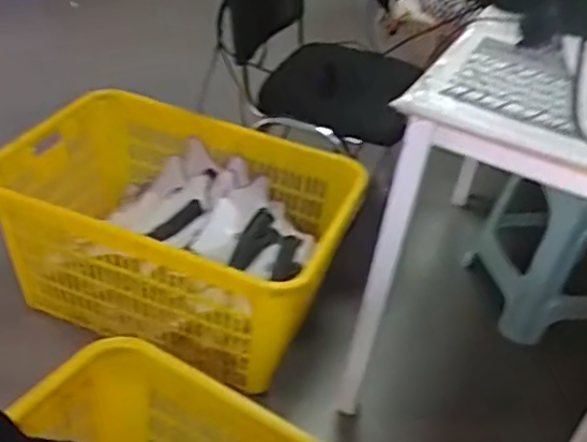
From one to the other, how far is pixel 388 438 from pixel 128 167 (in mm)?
976

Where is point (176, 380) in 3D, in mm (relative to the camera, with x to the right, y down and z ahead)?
(-183, 248, 1017)

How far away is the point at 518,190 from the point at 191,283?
0.98 m

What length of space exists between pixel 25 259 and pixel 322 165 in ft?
2.37

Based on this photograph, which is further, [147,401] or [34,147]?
[34,147]

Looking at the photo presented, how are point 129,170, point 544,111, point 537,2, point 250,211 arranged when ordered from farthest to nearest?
point 129,170, point 250,211, point 537,2, point 544,111

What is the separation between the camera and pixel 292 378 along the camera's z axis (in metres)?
1.54

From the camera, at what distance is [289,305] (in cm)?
119.9

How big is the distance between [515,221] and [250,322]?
0.95 meters

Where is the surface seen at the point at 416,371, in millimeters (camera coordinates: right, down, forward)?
(330, 405, 1760)

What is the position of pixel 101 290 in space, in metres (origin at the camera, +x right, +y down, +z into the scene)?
(-0.424, 0.152, 1.437)

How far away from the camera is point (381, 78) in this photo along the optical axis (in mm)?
1633

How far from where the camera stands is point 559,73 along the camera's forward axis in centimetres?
113.9

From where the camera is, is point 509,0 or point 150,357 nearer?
point 150,357

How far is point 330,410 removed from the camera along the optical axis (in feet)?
4.66

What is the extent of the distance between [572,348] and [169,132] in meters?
1.14

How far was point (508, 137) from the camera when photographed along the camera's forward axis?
92.3 cm

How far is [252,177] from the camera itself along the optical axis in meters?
1.59

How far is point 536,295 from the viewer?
1.62 meters

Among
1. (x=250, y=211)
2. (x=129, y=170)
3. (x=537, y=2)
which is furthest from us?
(x=129, y=170)

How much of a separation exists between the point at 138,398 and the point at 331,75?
95.2 centimetres

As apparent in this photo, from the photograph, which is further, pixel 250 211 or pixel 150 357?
pixel 250 211

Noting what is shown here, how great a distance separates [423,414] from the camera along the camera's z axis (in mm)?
1403
